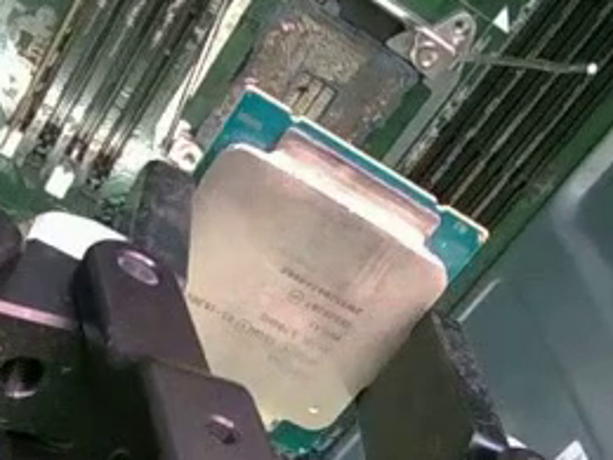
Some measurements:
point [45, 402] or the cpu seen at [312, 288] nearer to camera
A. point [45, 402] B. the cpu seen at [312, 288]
A
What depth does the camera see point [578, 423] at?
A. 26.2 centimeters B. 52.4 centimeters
A
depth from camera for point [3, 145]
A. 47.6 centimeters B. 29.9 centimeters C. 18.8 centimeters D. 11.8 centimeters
B
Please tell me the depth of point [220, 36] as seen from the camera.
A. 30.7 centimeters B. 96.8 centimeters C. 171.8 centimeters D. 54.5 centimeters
A
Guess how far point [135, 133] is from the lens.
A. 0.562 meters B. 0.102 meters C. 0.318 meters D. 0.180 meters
C
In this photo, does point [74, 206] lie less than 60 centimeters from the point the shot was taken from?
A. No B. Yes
B
